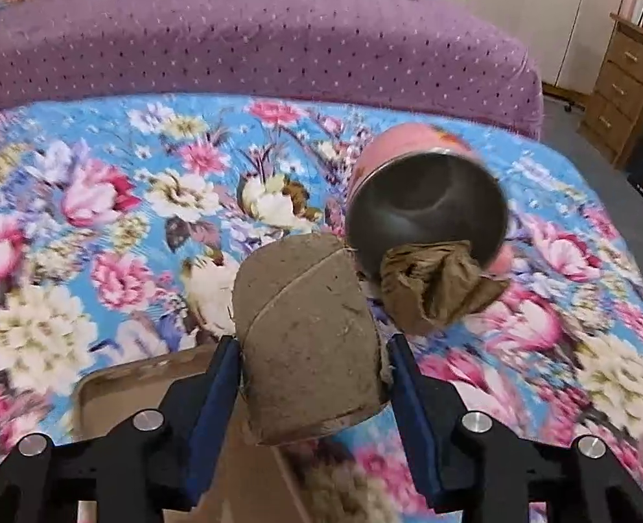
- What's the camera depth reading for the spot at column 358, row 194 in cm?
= 17.1
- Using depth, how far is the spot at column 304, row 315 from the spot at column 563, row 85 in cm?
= 290.7
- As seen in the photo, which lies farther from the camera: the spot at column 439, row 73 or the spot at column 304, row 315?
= spot at column 439, row 73
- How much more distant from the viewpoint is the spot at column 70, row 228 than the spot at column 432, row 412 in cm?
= 11.8
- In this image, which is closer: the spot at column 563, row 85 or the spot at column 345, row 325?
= spot at column 345, row 325
